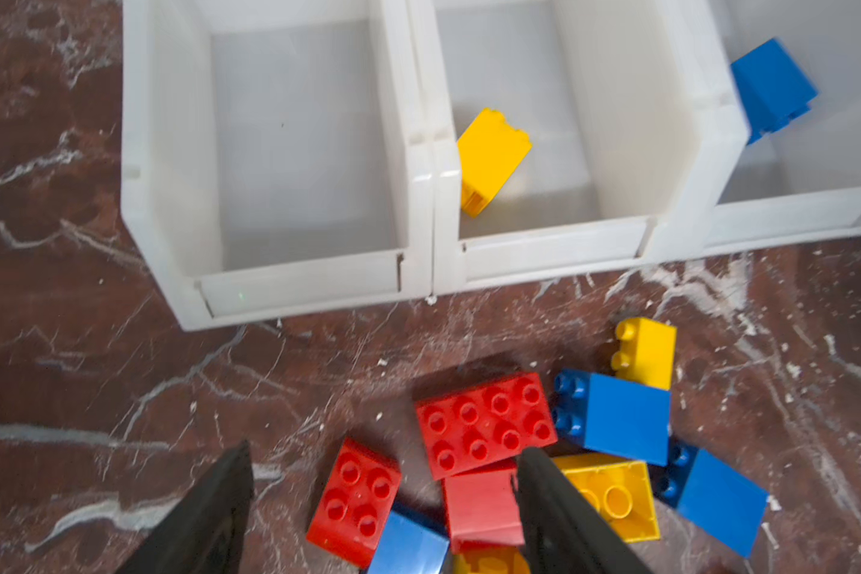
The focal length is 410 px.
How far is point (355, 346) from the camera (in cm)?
22.4
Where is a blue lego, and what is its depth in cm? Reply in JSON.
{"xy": [611, 416], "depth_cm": 19.2}
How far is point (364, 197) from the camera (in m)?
0.238
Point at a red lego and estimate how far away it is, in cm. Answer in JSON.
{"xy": [363, 484], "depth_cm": 19.5}
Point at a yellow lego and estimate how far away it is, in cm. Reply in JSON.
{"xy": [495, 145], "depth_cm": 21.1}
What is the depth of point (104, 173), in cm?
23.9
